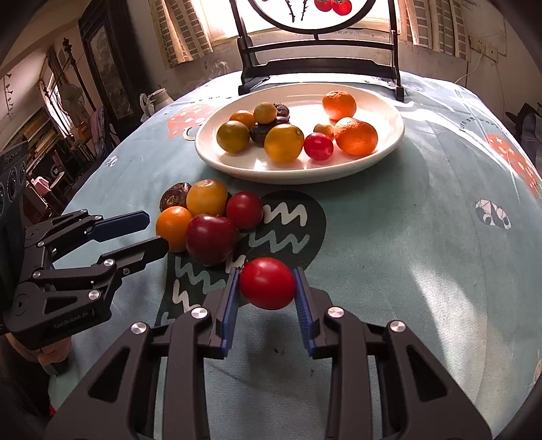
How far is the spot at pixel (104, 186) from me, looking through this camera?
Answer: 288 mm
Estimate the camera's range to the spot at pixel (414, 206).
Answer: 145 mm
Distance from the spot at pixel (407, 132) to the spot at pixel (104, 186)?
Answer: 490 mm
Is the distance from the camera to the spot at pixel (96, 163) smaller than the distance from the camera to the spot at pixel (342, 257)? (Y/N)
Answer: N
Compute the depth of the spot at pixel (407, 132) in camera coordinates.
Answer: 213 mm
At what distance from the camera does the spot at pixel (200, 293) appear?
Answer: 144 mm
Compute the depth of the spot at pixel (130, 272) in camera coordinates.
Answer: 112 mm
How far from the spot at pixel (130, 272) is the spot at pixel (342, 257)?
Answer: 144 mm
